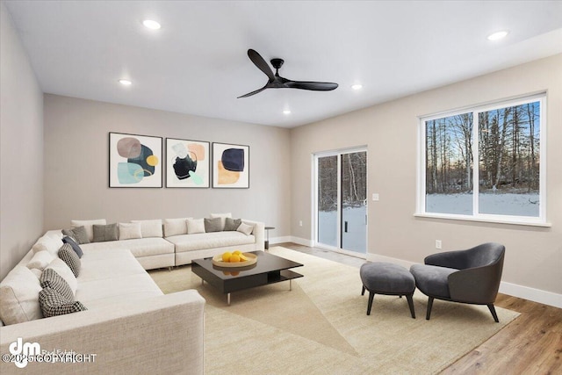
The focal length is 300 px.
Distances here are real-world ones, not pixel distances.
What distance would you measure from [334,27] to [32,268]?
3232mm

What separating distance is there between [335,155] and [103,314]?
5348 millimetres

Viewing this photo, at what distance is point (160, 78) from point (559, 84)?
4.74 meters

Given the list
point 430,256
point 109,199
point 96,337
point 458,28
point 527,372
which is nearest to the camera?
point 96,337

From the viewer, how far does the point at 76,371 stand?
1401mm

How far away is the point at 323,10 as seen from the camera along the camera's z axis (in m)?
2.46

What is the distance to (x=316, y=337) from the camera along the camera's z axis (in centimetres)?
252

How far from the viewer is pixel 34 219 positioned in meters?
3.80

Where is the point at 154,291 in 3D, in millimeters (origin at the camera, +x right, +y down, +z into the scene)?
(-1091, 897, 2561)

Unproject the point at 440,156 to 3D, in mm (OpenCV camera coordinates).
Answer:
(2416, -466, 4484)

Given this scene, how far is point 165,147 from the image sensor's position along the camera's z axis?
552 cm

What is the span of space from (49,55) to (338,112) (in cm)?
445

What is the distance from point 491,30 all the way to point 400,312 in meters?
2.83

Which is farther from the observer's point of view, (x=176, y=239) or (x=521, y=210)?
(x=176, y=239)

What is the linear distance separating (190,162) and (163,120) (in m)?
0.92

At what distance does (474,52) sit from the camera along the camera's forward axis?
125 inches

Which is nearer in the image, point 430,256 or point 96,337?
point 96,337

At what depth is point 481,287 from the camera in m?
2.74

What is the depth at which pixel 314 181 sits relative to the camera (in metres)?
6.77

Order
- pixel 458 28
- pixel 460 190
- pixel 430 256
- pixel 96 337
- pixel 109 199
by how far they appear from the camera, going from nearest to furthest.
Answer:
pixel 96 337 < pixel 458 28 < pixel 430 256 < pixel 460 190 < pixel 109 199

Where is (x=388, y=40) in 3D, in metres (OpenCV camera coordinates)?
(1.08, -1.47, 2.97)

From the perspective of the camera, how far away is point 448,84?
4195 mm

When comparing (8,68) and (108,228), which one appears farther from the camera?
(108,228)
